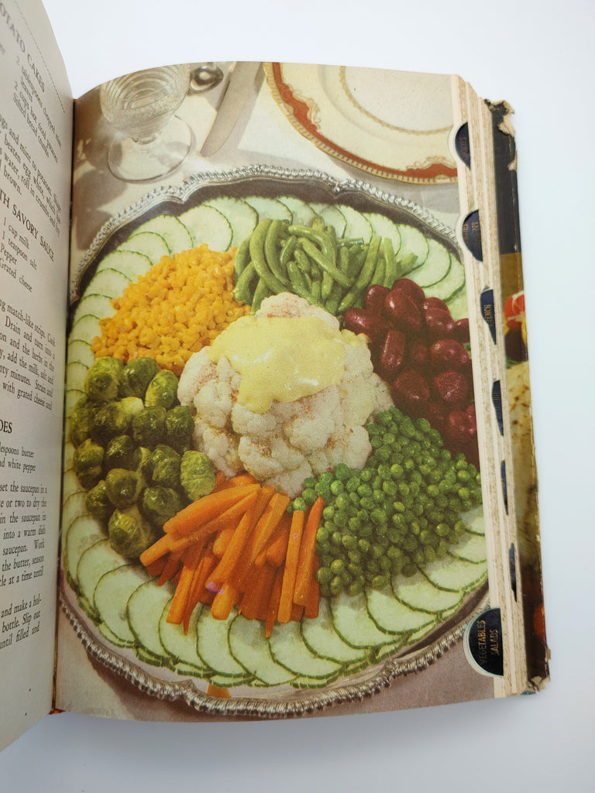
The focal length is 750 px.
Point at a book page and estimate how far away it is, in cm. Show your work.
Position in the image: (175, 319)
Opposite edges: (270, 66), (270, 714)
Span in pixels = 714 - 66 = 648 px
Physical span ≈ 21.0 cm
Distance = focal length × physical span / span in pixels = 750 × 21.0 / 648 = 24.3 cm
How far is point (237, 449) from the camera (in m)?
0.24
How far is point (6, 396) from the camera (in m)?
0.21
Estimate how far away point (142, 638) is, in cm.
23.4
